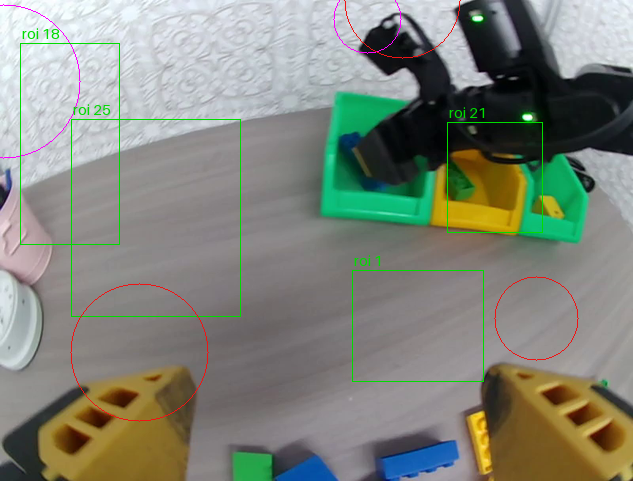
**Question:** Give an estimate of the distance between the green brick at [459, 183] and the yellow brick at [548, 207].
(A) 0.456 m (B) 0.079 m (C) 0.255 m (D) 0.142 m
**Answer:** (D) 0.142 m

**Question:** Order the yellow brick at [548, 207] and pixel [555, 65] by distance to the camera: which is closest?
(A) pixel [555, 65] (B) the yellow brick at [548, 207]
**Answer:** (A) pixel [555, 65]

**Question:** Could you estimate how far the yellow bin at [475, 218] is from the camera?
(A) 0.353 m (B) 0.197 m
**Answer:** (A) 0.353 m

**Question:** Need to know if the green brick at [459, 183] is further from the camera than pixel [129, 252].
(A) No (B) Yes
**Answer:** (B) Yes

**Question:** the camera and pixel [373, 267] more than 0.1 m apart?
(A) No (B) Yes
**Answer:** (B) Yes

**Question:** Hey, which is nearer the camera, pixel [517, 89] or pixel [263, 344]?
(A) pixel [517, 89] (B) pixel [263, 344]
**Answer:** (A) pixel [517, 89]

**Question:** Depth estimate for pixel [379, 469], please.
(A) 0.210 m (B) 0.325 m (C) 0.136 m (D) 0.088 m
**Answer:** (A) 0.210 m

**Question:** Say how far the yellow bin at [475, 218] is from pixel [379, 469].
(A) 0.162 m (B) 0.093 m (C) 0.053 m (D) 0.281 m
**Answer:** (D) 0.281 m

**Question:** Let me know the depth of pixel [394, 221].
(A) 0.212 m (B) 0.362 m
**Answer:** (B) 0.362 m

